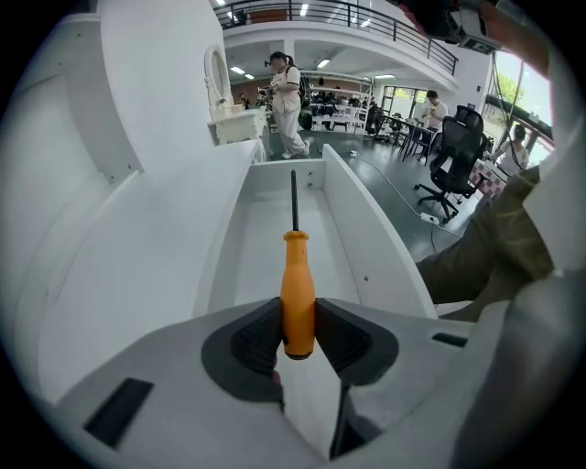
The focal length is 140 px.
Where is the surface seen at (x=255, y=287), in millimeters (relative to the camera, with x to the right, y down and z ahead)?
(-64, 87, 202)

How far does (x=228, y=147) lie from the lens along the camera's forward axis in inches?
10.65

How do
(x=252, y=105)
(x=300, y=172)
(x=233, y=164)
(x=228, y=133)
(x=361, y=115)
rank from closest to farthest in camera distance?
(x=233, y=164)
(x=300, y=172)
(x=228, y=133)
(x=252, y=105)
(x=361, y=115)

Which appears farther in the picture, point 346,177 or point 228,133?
point 228,133

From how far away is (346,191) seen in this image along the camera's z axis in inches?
8.41

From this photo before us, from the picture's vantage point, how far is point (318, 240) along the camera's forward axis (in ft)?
0.846

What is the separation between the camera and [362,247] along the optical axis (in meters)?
0.179

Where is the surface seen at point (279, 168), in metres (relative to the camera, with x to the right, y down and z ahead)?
(-0.038, -0.152, 0.311)

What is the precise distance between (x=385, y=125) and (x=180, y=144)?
16.728ft

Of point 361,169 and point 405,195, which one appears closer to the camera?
point 405,195

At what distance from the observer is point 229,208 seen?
142 mm

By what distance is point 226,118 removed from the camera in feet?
3.026

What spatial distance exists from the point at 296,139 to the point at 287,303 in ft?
7.215

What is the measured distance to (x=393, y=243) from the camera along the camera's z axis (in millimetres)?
115

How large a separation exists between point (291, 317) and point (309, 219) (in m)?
0.219

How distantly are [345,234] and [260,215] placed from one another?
185 millimetres

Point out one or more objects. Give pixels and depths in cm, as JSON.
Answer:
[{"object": "screwdriver", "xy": [298, 294], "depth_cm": 10.0}, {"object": "drawer", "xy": [366, 239], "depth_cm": 16.6}]

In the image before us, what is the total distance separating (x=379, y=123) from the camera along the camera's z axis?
3.038 m
